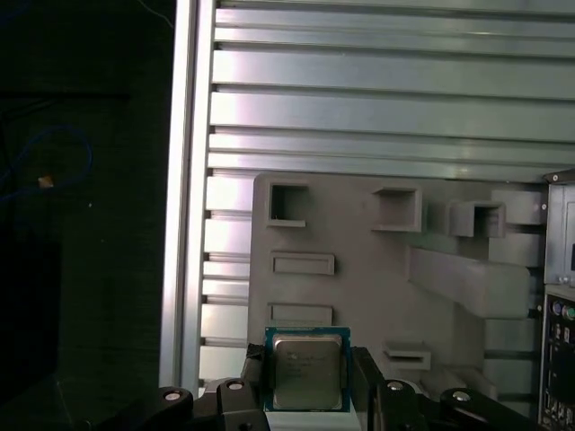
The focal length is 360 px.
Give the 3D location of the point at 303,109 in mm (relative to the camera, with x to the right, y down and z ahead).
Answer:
(14, -104, 333)

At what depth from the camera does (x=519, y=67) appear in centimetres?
33.2

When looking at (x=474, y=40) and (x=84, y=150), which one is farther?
(x=84, y=150)

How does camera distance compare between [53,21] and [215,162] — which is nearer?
[215,162]

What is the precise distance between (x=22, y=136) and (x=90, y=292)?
582mm

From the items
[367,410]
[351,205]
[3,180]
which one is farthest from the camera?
[3,180]

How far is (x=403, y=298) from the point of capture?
1.065 ft

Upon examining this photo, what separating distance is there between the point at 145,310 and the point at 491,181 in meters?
1.147

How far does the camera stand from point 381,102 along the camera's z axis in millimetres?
333

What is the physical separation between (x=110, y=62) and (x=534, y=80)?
1.276m

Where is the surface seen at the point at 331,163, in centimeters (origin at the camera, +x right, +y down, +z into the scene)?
(4.1, -5.2, 33.3)

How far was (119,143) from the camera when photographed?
1.205 m

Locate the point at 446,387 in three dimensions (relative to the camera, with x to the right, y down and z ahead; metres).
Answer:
(0.140, 0.147, 0.309)

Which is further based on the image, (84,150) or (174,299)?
(84,150)

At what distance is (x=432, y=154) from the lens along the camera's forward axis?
1.090ft

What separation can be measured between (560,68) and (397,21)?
0.523 ft

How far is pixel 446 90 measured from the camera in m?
0.332

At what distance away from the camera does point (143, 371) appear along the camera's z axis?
47.09 inches

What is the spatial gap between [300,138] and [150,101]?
3.417 ft

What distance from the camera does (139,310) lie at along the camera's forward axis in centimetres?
119.6

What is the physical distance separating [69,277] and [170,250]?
3.559 feet

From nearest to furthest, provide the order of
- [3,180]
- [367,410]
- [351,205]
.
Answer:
1. [367,410]
2. [351,205]
3. [3,180]

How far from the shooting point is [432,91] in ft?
1.090
